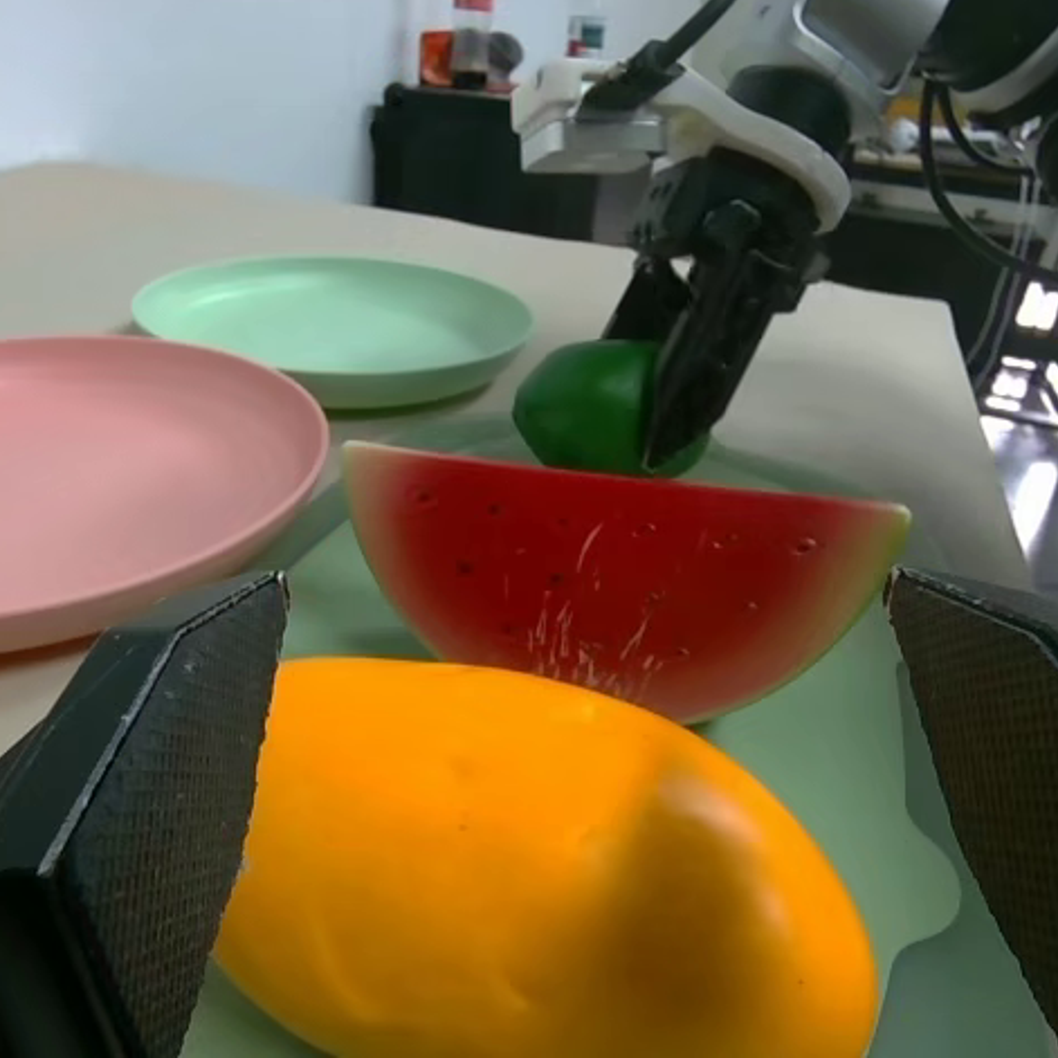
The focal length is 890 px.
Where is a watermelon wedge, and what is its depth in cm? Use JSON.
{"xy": [681, 598], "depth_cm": 20.0}
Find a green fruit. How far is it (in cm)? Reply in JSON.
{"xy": [582, 400], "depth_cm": 29.8}
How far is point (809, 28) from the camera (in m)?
0.283
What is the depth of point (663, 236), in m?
0.293
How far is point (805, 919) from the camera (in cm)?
11.5
